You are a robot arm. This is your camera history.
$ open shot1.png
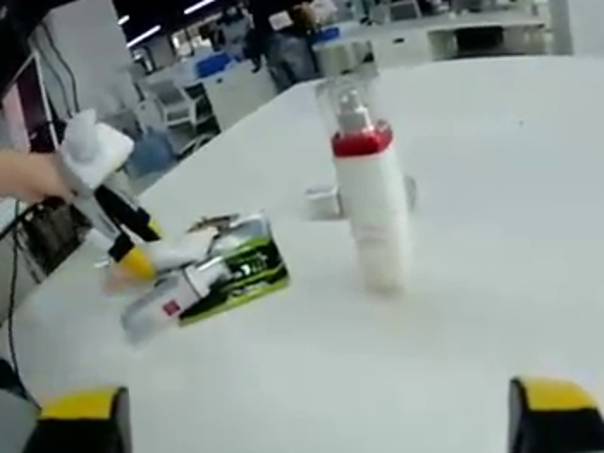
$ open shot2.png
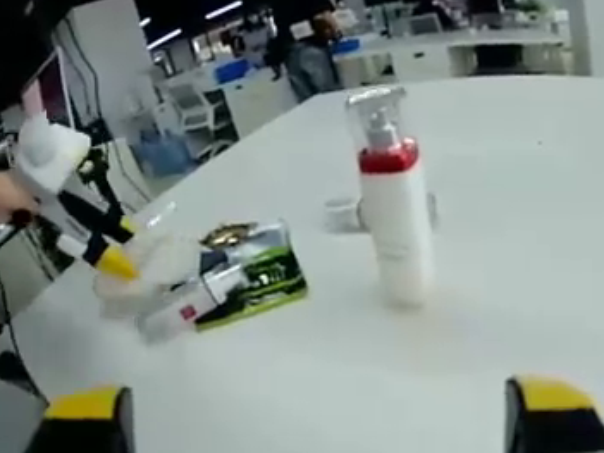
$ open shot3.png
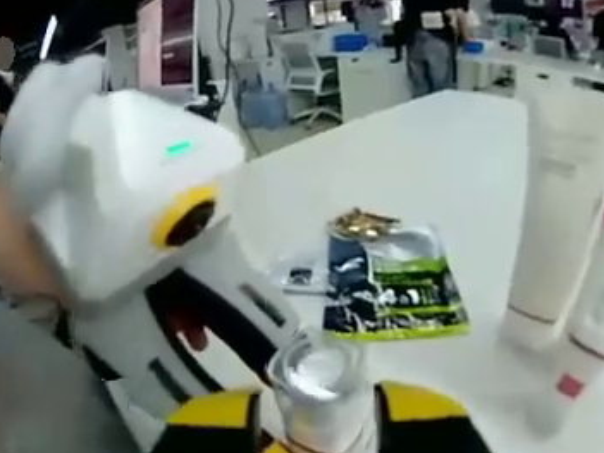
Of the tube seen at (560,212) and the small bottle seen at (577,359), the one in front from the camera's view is the small bottle.
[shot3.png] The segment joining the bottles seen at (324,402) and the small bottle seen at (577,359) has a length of 0.13 metres.
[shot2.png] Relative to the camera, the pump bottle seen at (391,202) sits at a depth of 0.23 metres.
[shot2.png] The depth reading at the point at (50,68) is 0.55 metres.
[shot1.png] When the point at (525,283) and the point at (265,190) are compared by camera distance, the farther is the point at (265,190).
